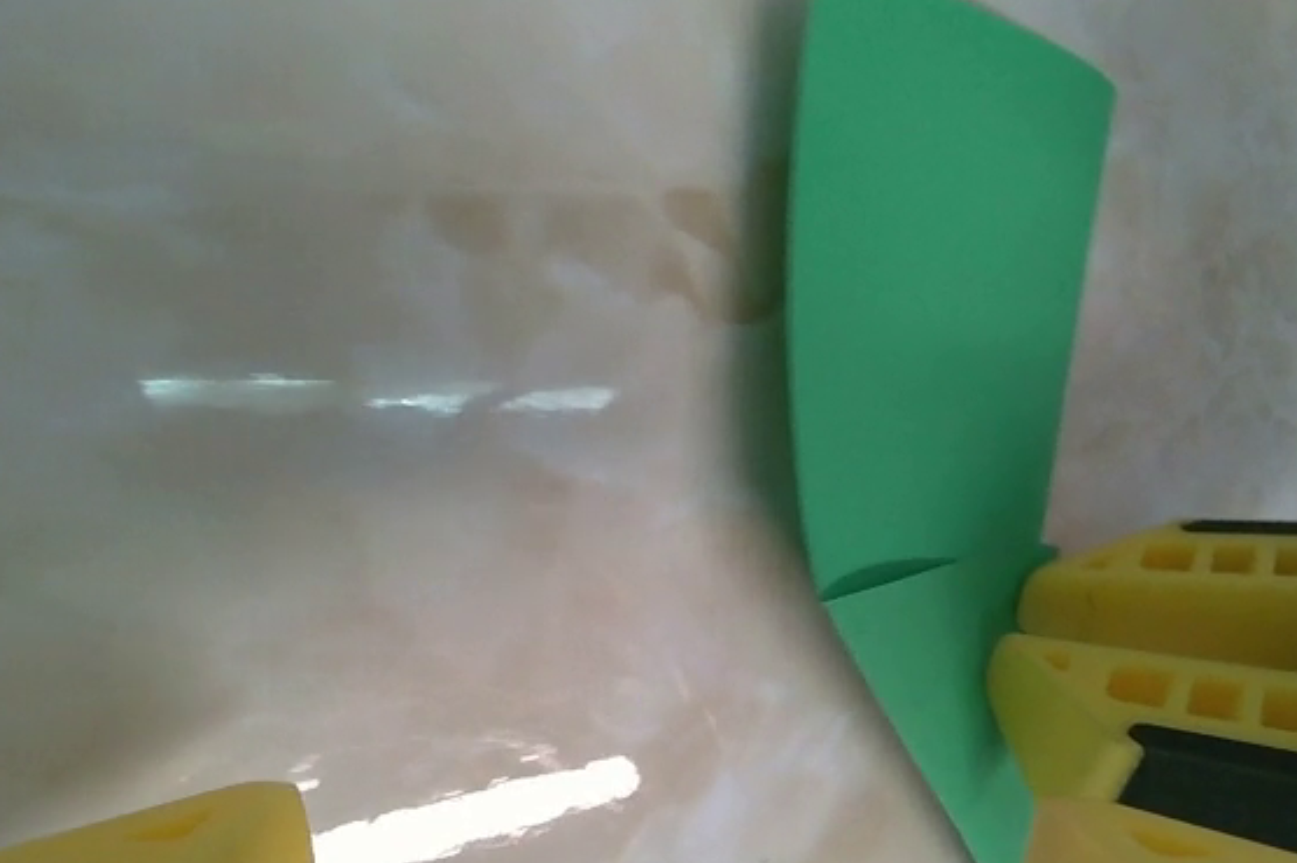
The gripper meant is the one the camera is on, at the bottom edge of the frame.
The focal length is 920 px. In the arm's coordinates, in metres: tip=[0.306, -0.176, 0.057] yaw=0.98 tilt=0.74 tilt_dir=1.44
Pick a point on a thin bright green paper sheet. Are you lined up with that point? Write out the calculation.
Thin bright green paper sheet: at (950, 136)
Going straight down, the gripper lands at: (474, 709)
Offset right in the image ≈ 0.090 m
Offset up in the image ≈ 0.087 m
Image right, in the arm's axes = (cos(yaw), sin(yaw)) = (cos(0.98), sin(0.98)) = (0.557, 0.830)
Image up, in the arm's axes = (-sin(yaw), cos(yaw)) = (-0.830, 0.557)
Move = offset right × image right + offset up × image up = 0.090 × (0.557, 0.830) + 0.087 × (-0.830, 0.557) = (-0.022, 0.123) m
Goal = tip + move = (0.306, -0.176) + (-0.022, 0.123) = (0.284, -0.053) m
Distance to move = √((-0.022)² + 0.123²) = 0.125 m
Lined up (within 0.02 m)? 0.125 ≥ 0.02, so no
